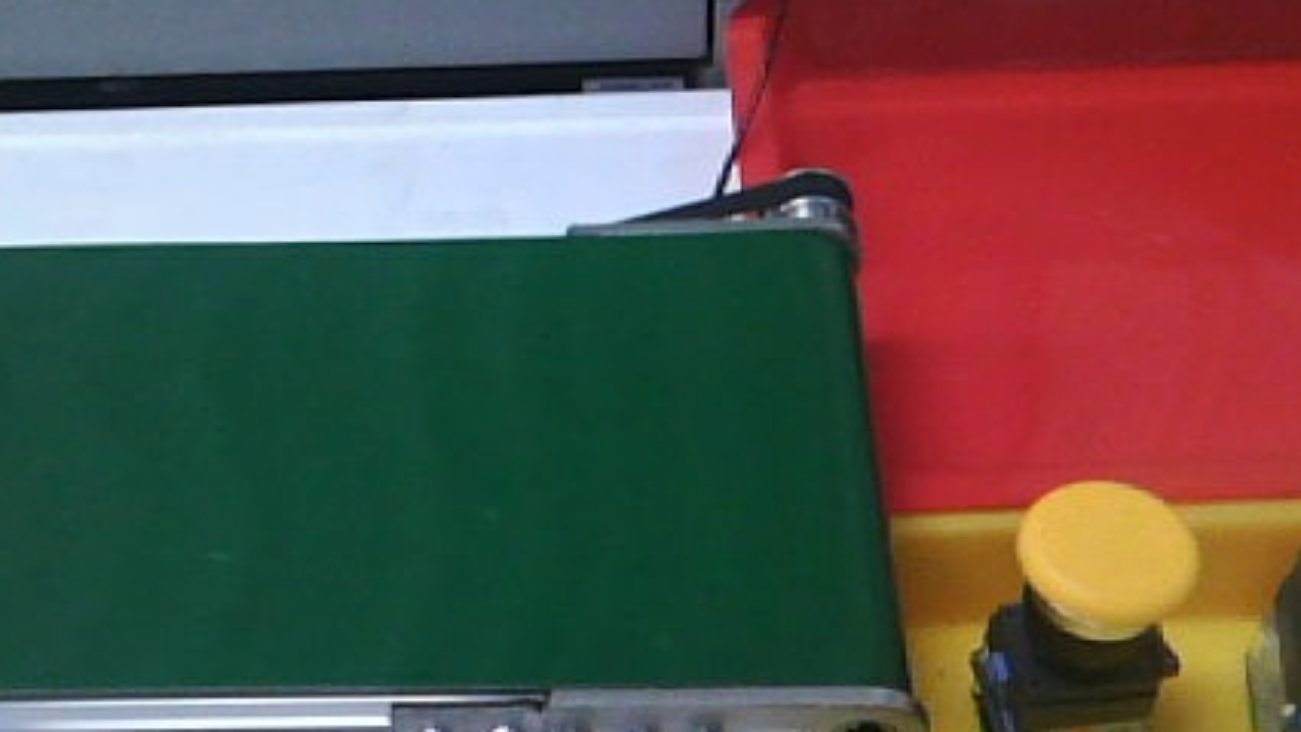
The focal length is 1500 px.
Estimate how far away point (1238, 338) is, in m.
0.474
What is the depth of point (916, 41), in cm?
54.1
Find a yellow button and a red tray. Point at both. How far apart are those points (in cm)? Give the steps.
Yellow button: at (1106, 555), depth ≈ 32.3 cm
Red tray: at (1222, 228), depth ≈ 50.1 cm
Offset across the image ≈ 14.5 cm
Depth offset = 50.1 − 32.3 = 17.8 cm
Total distance = √(offset across the image² + depth offset²) = √(14.5² + 17.8²) = 23.0 cm
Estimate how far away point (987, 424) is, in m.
0.456
